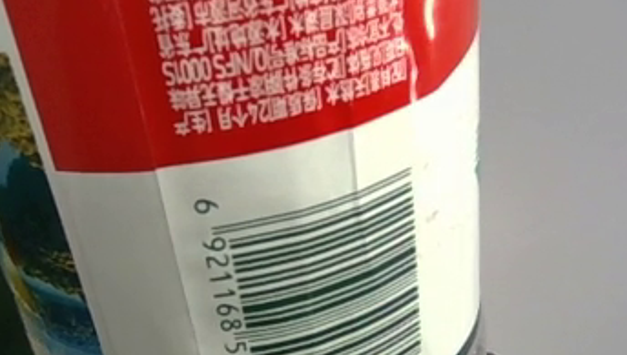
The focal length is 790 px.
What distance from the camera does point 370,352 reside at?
83mm

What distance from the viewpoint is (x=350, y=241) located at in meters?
0.077

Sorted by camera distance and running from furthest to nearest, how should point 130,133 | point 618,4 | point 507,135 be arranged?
point 507,135
point 618,4
point 130,133

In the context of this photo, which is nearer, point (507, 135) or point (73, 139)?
point (73, 139)

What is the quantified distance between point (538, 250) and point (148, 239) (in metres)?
0.600

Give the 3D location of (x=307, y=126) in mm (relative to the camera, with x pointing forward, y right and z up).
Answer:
(71, -1, 4)

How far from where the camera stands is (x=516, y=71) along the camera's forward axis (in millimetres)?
491

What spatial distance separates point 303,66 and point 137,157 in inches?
0.64

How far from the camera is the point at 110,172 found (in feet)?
0.231

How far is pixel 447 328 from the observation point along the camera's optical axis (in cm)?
9.0

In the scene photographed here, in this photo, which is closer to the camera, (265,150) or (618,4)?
(265,150)

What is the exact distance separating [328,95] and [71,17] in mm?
22

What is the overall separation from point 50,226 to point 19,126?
0.010 meters

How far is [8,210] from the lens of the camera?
78 millimetres

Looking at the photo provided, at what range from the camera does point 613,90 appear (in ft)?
1.690

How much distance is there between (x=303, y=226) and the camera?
75 millimetres

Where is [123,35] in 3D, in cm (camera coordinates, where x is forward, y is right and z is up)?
(6.5, -1.5, 1.1)

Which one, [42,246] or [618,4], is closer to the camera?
[42,246]

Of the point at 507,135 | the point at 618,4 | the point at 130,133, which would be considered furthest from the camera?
the point at 507,135

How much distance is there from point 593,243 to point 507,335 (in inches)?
5.54

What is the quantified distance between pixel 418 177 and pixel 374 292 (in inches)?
0.49

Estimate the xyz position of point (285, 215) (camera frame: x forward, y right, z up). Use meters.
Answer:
(0.074, -0.003, -0.004)

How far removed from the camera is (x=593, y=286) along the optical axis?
27.26 inches
